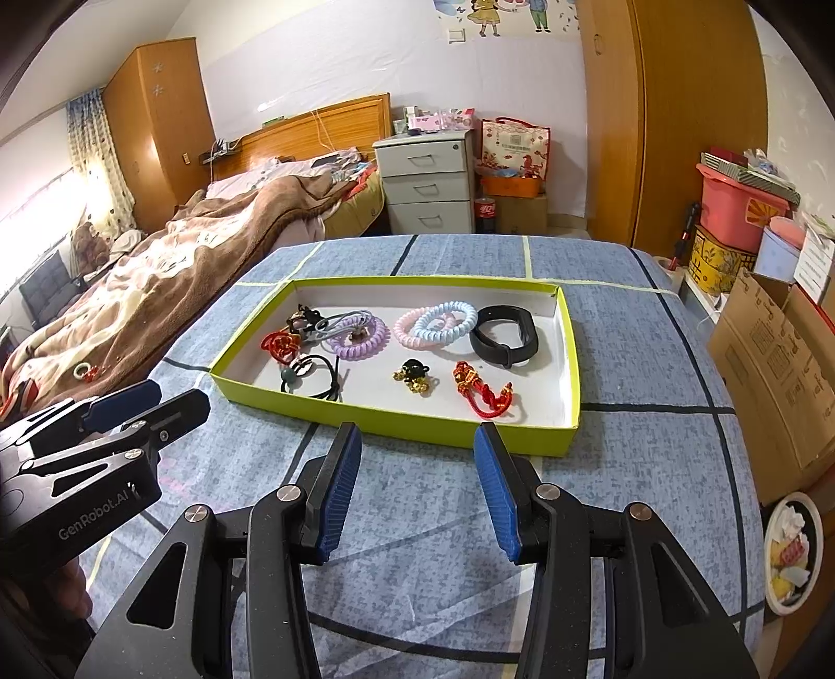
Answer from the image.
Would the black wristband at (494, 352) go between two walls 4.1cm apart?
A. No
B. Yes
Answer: A
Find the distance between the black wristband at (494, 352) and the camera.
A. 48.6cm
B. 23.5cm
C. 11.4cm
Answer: B
